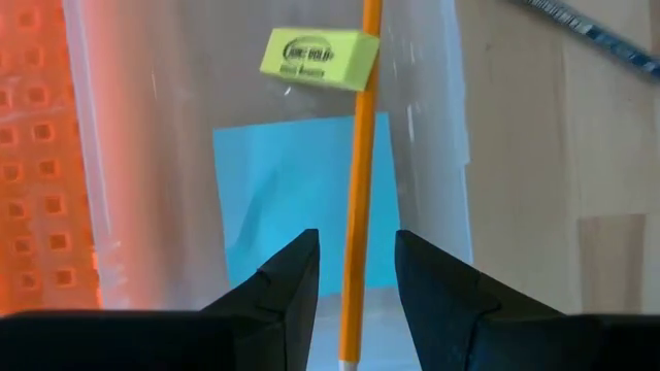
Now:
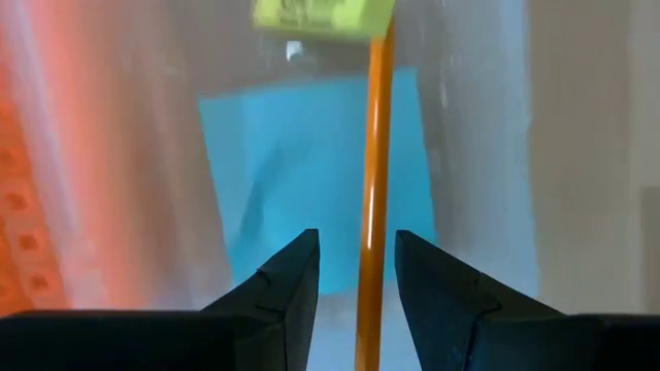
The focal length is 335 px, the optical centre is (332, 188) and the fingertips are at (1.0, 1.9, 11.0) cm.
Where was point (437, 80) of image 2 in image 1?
[406, 121]
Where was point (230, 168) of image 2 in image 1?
[234, 187]
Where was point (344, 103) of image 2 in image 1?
[331, 138]
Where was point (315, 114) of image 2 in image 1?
[306, 146]
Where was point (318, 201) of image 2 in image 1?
[305, 215]
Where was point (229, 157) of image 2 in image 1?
[234, 178]
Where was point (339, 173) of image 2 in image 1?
[324, 193]
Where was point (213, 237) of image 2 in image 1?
[215, 246]
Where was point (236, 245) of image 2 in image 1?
[234, 253]
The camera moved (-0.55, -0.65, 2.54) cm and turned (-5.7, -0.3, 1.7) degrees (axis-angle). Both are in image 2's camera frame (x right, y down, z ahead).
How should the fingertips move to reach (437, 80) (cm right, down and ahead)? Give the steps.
Match in image 1: (406, 121)
Lens distortion: small
With the camera's turn undone = (406, 121) rotated by (5.7, 0.3, -1.7) degrees = (407, 83)
Shift in x = 407 - 437 = -30 px
Pixels from centre = 407 - 332 = 75 px
Depth = (focal length × move right - pixels from centre × move ahead) / shift = (335 × (-0.55) - 75 × 2.54) / (-30) = (-184.25 - 190.5) / (-30) = -374.75 / (-30) = 12.5 cm
Right of the camera = (x - centre x) × depth / focal length = (437 - 332) × 12.5 / 335 = 3.9 cm
Down from the camera = (y - centre y) × depth / focal length = (80 - 188) × 12.5 / 335 = -4.0 cm
From the fingertips = (right, down, depth) - fingertips = (3.9, -4.0, 12.5) - (1.0, 1.9, 11.0) = (2.9, -5.9, 1.5) cm
If I closed now, would that point be between the fingertips? no
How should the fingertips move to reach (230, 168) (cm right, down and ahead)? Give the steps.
Match in image 1: (234, 187)
Lens distortion: small
With the camera's turn undone = (234, 187) rotated by (5.7, 0.3, -1.7) degrees = (235, 156)
Shift in y = 156 - 168 = -12 px
Pixels from centre = 156 - 188 = -32 px
Depth = (focal length × move down - pixels from centre × move ahead) / shift = (335 × (-0.65) - (-32) × 2.54) / (-12) = (-217.75 - (-81.28)) / (-12) = -136.47 / (-12) = 11.4 cm
Right of the camera = (x - centre x) × depth / focal length = (230 - 332) × 11.4 / 335 = -3.5 cm
Down from the camera = (y - centre y) × depth / focal length = (168 - 188) × 11.4 / 335 = -0.7 cm
From the fingertips = (right, down, depth) - fingertips = (-3.5, -0.7, 11.4) - (1.0, 1.9, 11.0) = (-4.5, -2.6, 0.4) cm
If I closed now, would that point be between the fingertips? no
